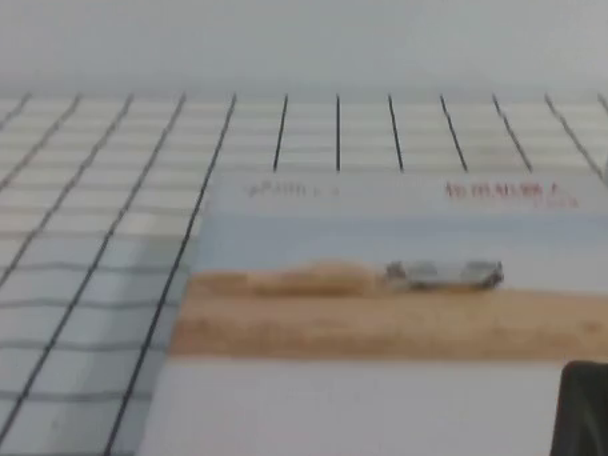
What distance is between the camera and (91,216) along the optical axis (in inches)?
21.71

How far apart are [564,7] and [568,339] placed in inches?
19.63

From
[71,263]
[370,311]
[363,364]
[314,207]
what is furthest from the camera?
[71,263]

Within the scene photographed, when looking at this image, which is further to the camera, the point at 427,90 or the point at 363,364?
the point at 427,90

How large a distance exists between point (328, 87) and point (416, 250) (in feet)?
1.39

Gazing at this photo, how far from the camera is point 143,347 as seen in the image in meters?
0.41

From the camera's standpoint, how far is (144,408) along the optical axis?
0.37 m

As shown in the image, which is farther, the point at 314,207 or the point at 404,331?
the point at 314,207

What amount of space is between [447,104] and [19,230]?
39.4 cm

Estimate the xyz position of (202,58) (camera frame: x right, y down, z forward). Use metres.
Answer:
(-0.096, -0.160, 0.768)

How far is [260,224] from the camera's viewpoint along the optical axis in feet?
1.31

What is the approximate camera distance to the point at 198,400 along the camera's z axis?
0.909 ft

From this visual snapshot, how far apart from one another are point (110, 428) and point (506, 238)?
20.3 centimetres

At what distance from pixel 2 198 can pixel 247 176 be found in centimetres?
22.5

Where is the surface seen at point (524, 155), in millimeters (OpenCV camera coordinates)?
(171, -56, 629)

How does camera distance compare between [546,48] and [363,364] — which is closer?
[363,364]

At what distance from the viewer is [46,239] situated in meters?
0.52

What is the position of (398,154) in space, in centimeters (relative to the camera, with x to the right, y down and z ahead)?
(7.4, -5.9, 63.9)

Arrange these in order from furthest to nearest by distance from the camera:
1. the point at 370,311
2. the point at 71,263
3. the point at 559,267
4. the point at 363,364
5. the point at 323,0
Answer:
the point at 323,0
the point at 71,263
the point at 559,267
the point at 370,311
the point at 363,364

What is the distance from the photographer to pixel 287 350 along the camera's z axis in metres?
0.30

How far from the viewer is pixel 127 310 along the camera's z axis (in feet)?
1.46

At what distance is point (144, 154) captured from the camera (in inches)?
25.72

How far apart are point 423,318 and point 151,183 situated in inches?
12.91
